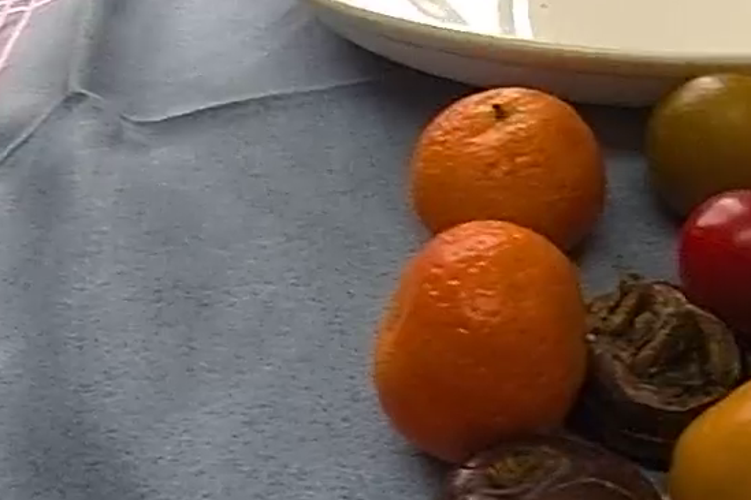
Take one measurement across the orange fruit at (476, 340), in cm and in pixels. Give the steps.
Real size ≈ 3.6 cm
Endpoints: (375, 340), (584, 340)
Size in pixels = 584 - 375 = 209 px
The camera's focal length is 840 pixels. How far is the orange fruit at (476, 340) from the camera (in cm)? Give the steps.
Distance = focal length * real size / size in pixels = 840 * 3.6 / 209 = 14.5 cm
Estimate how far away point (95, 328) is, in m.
0.184
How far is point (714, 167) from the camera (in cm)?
18.1
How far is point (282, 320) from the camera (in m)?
0.184
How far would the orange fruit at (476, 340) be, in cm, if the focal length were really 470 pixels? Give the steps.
Distance = focal length * real size / size in pixels = 470 * 3.6 / 209 = 8.1 cm
